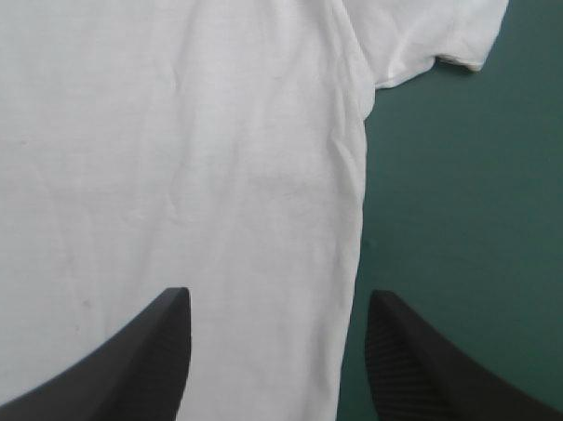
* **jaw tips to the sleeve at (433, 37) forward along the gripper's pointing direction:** 16 centimetres
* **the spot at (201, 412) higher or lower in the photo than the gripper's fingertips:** Lower
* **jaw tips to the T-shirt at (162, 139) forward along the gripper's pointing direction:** 14 centimetres
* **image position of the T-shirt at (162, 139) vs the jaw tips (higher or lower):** Higher
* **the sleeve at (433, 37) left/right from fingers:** Right: 8 centimetres
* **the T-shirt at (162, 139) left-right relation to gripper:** Left
